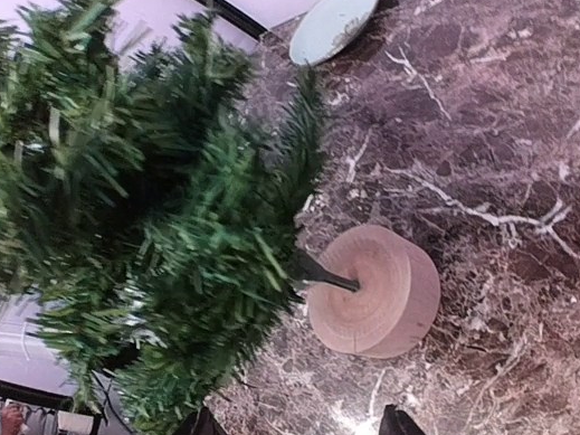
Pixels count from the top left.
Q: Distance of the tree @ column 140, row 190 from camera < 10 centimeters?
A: no
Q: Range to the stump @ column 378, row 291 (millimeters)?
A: Around 284 millimeters.
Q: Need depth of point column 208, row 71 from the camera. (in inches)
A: Around 6.0 inches.
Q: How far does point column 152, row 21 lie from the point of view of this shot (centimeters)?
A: Point column 152, row 21 sits about 76.0 centimeters away.
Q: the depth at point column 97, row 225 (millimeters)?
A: Estimated at 145 millimeters.
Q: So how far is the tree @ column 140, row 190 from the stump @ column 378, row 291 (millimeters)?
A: I get 199 millimeters.
